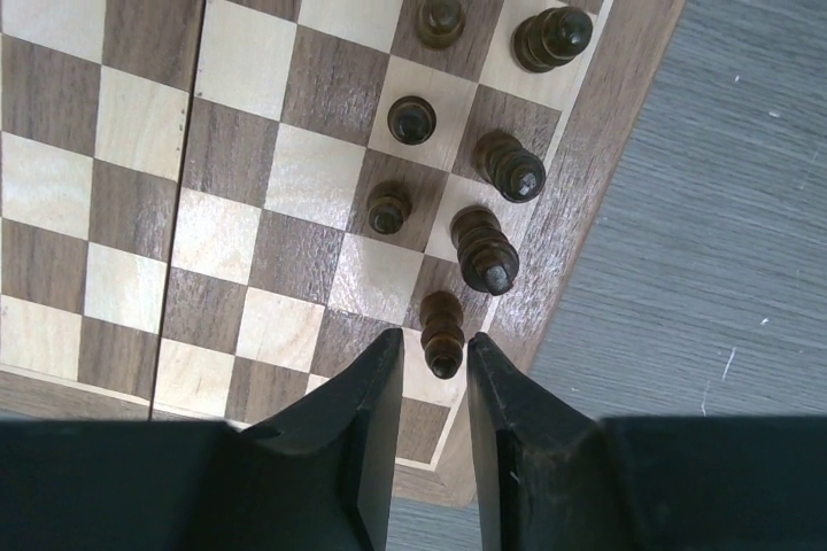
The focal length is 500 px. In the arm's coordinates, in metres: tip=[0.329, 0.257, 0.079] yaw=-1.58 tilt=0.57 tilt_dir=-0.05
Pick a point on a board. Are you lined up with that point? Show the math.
Board: pixel (223, 286)
Going straight down, the gripper lands at: (431, 306)
Error right in the picture ≈ -0.077 m
Error up in the picture ≈ 0.005 m
Picture right, in the arm's axes = (cos(yaw), sin(yaw)) = (cos(-1.58), sin(-1.58)) = (-0.009, -1.000)
Picture up, in the arm's axes = (-sin(yaw), cos(yaw)) = (1.000, -0.009)
Move = error right * picture right + error up * picture up = -0.077 * (-0.009, -1.000) + 0.005 * (1.000, -0.009) = (0.006, 0.077) m
Goal = tip + move = (0.329, 0.257) + (0.006, 0.077) = (0.335, 0.334) m
Length of the move = sqrt(0.006^2 + 0.077^2) = 0.077 m
Lined up (within 0.02 m)? 0.077 >= 0.02, so no
